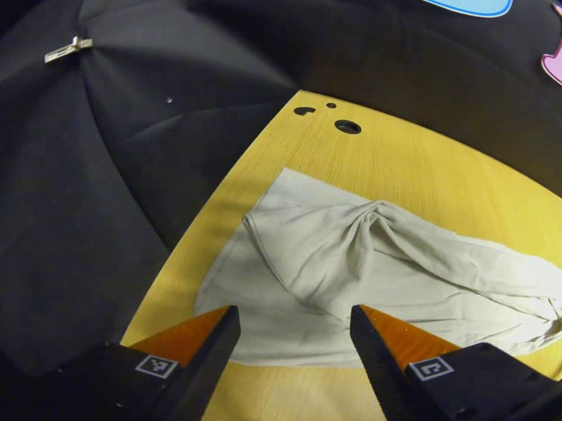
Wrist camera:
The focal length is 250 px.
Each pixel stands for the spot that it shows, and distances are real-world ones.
Now find how far the spot at [237, 329] is from the spot at [465, 312].
24.5cm

The spot at [477, 89] from the spot at [114, 228], distance?
82.1cm

Find the distance between the spot at [220, 86] and the spot at [226, 56].
8.4cm

Of the spot at [220, 86] and the spot at [477, 89], which has the smaller depth?
the spot at [477, 89]

Work out how far the spot at [221, 144] is from the camera's viewpoint.
58.1cm

If I'm looking through this camera, how far away is the spot at [114, 228]?
42.7cm

I'd like the distance from the camera to the spot at [465, 312].
19.0cm

